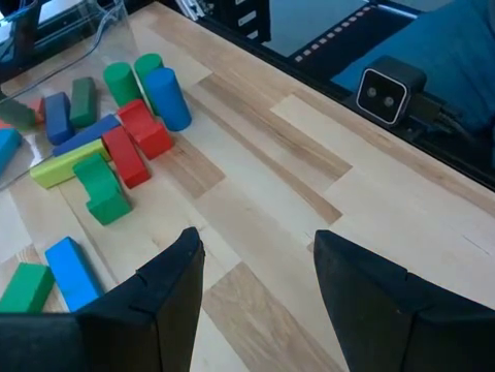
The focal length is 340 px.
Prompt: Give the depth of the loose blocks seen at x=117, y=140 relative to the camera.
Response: Somewhere near 347 millimeters.

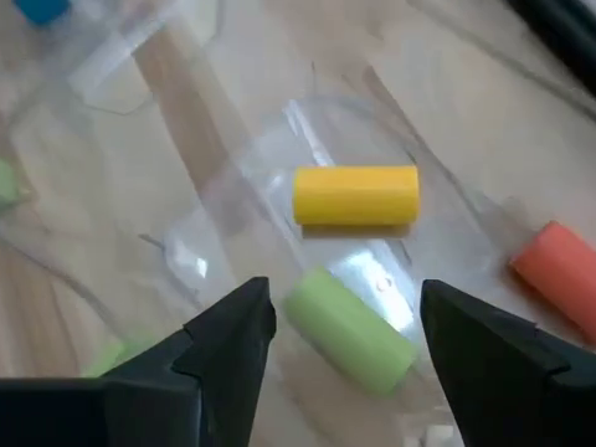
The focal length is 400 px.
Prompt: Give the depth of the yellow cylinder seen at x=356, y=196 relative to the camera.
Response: Somewhere near 196 millimeters.

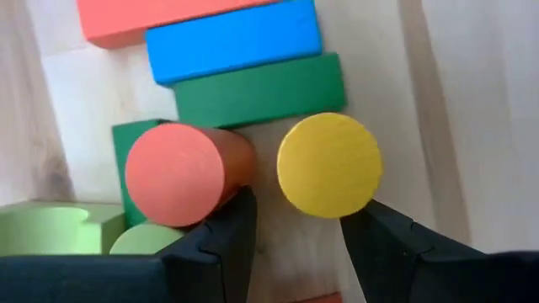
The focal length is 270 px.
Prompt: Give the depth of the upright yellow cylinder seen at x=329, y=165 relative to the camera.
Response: Somewhere near 72 millimeters.

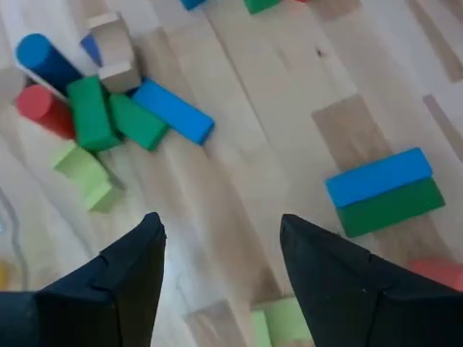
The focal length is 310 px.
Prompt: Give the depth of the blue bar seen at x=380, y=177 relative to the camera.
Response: Somewhere near 247 millimeters.

